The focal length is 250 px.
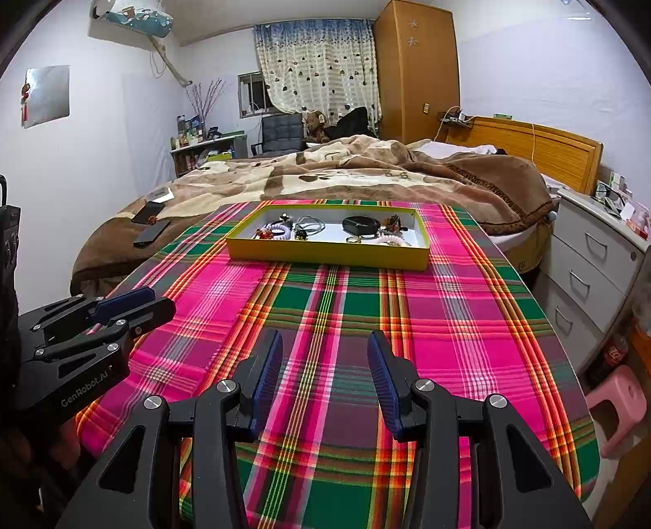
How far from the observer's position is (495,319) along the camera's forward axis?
22.5 centimetres

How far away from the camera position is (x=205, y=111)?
2.27m

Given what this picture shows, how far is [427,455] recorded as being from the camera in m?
0.05

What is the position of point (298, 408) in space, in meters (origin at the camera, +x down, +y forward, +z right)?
(0.105, 0.163, -0.020)

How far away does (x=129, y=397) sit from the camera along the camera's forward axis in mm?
154

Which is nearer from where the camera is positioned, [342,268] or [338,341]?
[338,341]

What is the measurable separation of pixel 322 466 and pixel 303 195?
786mm

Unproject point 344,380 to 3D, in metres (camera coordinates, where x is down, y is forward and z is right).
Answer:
(0.091, 0.184, 0.015)

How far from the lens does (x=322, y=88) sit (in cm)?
227.1

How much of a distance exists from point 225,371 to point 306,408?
79 mm

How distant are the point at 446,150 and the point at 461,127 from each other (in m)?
0.52

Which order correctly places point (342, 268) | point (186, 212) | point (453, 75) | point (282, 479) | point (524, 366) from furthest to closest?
point (453, 75)
point (186, 212)
point (342, 268)
point (524, 366)
point (282, 479)

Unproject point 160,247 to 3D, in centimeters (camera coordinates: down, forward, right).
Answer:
(-5.0, 58.9, -45.1)

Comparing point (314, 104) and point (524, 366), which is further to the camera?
point (314, 104)

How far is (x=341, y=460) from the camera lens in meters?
0.13

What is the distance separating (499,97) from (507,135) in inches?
14.13

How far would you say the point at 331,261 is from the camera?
1.080 ft

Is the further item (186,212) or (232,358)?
(186,212)

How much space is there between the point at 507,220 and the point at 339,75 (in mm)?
2512

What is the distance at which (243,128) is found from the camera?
2.46 m

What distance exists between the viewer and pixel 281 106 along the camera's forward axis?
7.566 ft

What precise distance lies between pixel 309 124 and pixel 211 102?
118.8 cm

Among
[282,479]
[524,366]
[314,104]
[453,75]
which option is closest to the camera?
[282,479]
